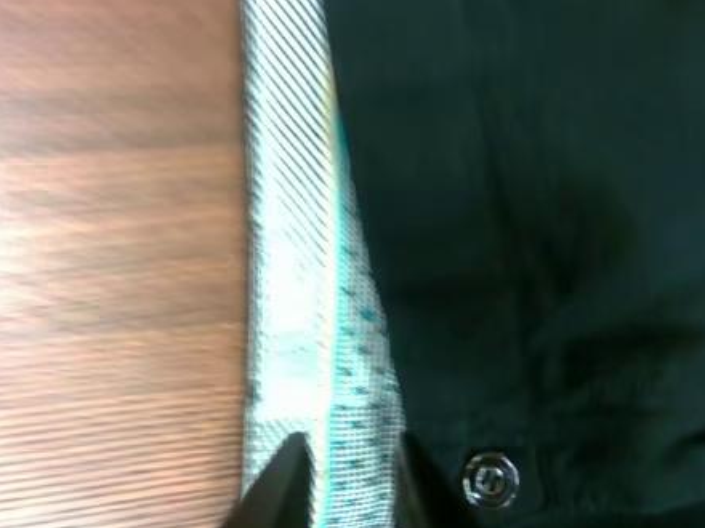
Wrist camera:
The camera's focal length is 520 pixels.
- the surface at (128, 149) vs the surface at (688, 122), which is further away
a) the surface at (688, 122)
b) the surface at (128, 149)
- a
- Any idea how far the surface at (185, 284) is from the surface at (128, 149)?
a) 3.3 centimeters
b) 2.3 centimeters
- a
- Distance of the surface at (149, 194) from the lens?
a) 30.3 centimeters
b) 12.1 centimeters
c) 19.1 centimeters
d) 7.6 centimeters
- b
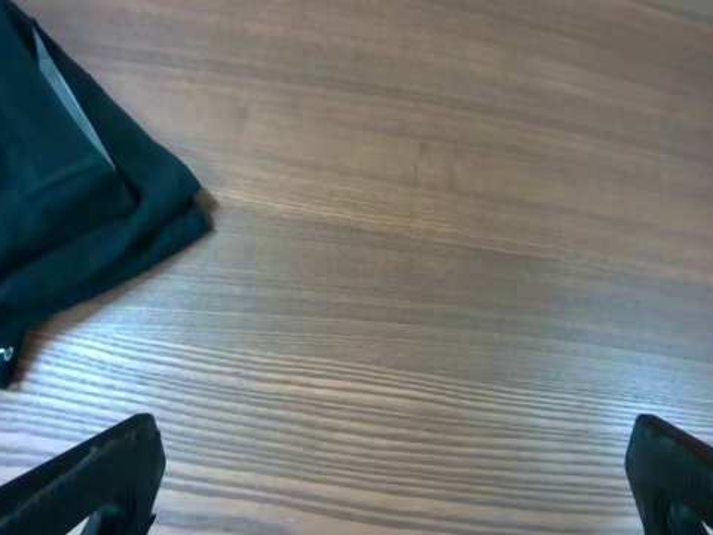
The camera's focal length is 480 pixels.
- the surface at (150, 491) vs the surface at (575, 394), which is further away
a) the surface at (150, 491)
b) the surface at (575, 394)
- b
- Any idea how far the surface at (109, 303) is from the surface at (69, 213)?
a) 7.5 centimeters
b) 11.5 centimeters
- a
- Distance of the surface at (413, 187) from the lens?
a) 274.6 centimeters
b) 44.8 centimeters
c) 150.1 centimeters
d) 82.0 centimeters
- b
